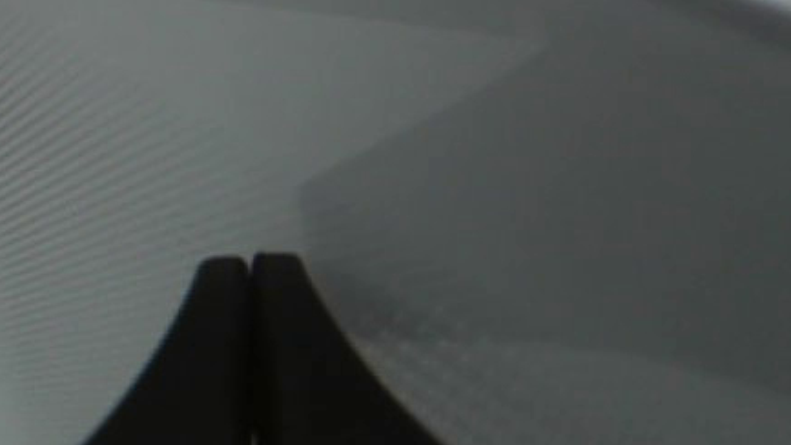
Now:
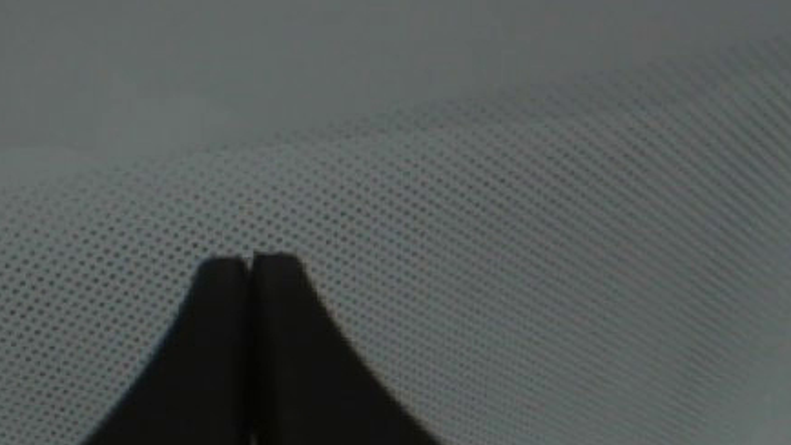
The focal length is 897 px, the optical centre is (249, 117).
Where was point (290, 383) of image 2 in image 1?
on the gripper
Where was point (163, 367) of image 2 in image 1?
on the gripper
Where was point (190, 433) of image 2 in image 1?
on the gripper
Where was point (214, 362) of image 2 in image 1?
on the gripper
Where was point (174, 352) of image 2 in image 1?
on the gripper
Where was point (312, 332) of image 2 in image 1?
on the gripper
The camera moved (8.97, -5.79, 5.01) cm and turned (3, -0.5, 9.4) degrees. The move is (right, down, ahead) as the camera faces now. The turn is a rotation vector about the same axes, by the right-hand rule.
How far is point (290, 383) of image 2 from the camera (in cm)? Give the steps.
In image 1: it moves with the camera, so can't triangulate
Depth: about 8.6 cm
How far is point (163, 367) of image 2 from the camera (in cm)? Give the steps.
In image 1: it moves with the camera, so can't triangulate
Depth: about 9.0 cm
